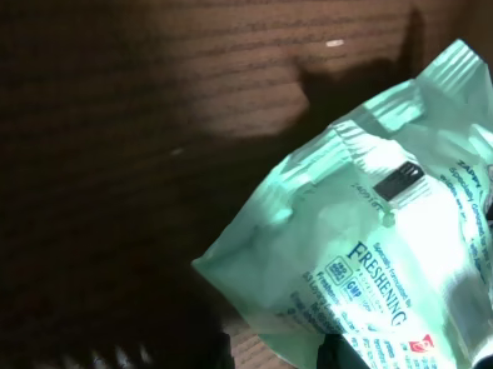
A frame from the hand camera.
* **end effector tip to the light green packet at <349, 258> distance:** 3.2cm
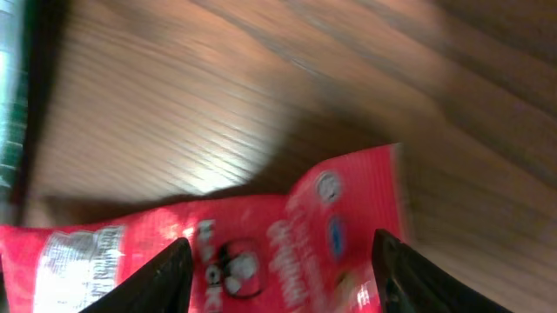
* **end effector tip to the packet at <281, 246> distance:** 0.5cm
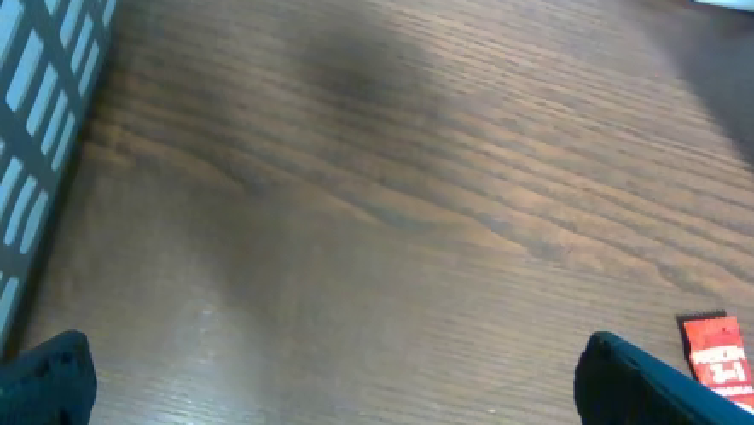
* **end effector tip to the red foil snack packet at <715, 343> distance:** 30.6cm
